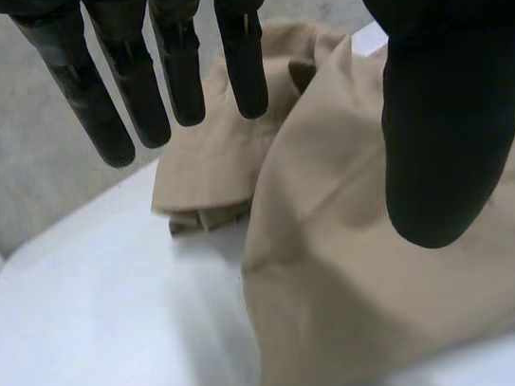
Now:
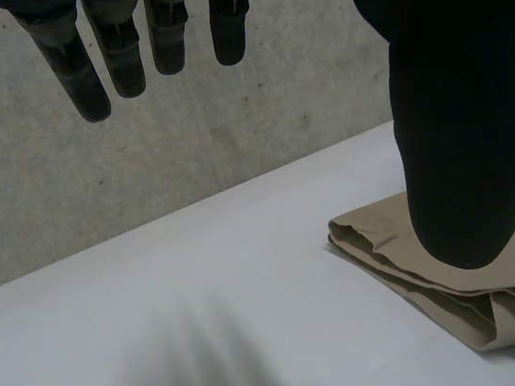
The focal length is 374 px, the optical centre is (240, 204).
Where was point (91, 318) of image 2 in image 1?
[159, 224]
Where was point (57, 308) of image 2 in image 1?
[126, 222]
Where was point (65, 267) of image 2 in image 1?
[123, 190]
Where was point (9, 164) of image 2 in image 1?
[51, 101]
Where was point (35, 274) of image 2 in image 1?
[97, 200]
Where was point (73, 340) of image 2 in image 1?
[149, 242]
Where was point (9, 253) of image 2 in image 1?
[70, 185]
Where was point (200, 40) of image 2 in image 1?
out of view
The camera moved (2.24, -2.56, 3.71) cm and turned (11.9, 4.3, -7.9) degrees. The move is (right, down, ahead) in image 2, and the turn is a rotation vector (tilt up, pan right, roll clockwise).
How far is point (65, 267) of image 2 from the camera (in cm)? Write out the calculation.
Same point in image 1: (123, 190)
Lens distortion: small
With the camera's turn undone = (123, 190) rotated by (-11.9, -4.3, 7.9) degrees = (88, 250)
Shift in x = 88 - 65 = 23 px
Pixels from centre = 88 - 240 = -152 px
Depth = (focal length * move right - pixels from centre * move ahead) / shift = (374 * 2.24 - (-152) * 3.71) / 23 = (837.76 - (-563.92)) / 23 = 1401.68 / 23 = 60.9 cm
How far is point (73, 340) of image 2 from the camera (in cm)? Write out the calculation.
Same point in image 1: (149, 242)
Lens distortion: small
With the camera's turn undone = (149, 242) rotated by (-11.9, -4.3, 7.9) degrees = (104, 309)
Shift in x = 104 - 73 = 31 px
Pixels from centre = 104 - 240 = -136 px
Depth = (focal length * move right - pixels from centre * move ahead) / shift = (374 * 2.24 - (-136) * 3.71) / 31 = (837.76 - (-504.56)) / 31 = 1342.32 / 31 = 43.3 cm
